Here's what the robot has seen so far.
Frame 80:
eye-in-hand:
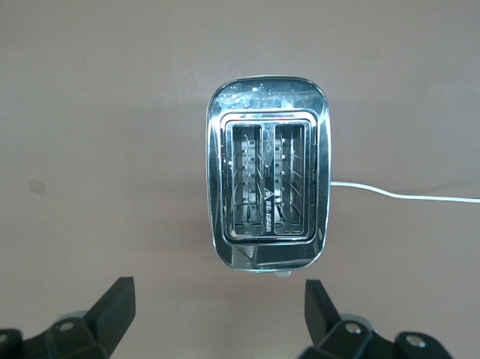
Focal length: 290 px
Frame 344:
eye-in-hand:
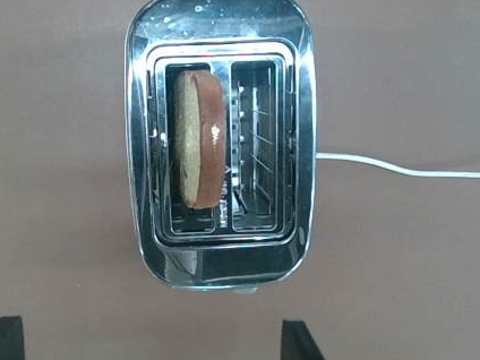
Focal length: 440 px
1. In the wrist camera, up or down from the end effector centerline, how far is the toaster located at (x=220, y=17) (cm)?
Up: 15.6 centimeters
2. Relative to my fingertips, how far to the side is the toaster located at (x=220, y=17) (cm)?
Right: 3.9 centimeters
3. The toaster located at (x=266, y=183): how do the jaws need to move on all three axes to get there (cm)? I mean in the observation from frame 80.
Right: 4.4 centimeters, up: 3.3 centimeters, forward: 20.5 centimeters
